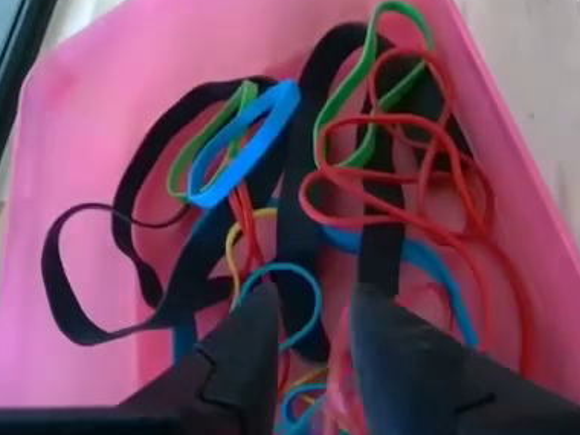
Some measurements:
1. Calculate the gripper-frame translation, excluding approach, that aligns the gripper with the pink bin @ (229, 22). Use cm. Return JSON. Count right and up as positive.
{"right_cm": -3.4, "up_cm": 6.6}
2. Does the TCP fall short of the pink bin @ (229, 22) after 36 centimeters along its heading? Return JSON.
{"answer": false}
